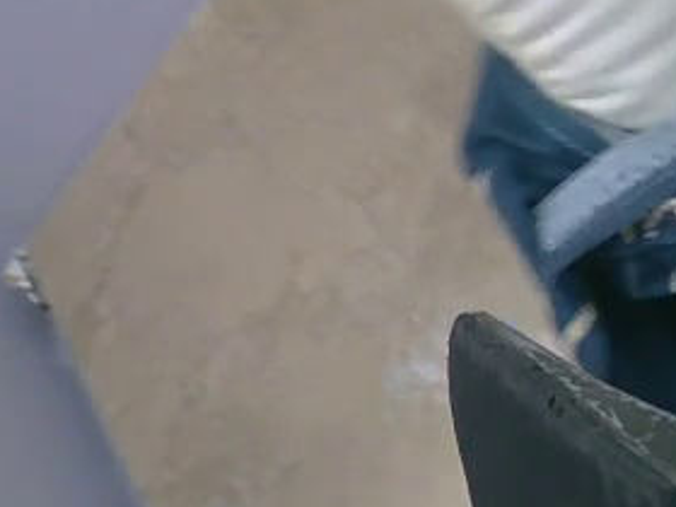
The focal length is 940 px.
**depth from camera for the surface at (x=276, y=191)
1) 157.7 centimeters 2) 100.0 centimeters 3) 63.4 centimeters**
3

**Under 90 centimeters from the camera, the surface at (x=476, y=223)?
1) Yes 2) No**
1

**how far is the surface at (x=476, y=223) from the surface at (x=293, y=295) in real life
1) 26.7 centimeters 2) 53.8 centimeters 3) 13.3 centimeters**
3

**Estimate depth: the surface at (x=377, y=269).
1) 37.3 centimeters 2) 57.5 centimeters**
2

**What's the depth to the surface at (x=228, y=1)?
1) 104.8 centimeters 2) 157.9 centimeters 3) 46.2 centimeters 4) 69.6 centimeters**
4

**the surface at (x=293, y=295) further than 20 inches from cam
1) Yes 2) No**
1

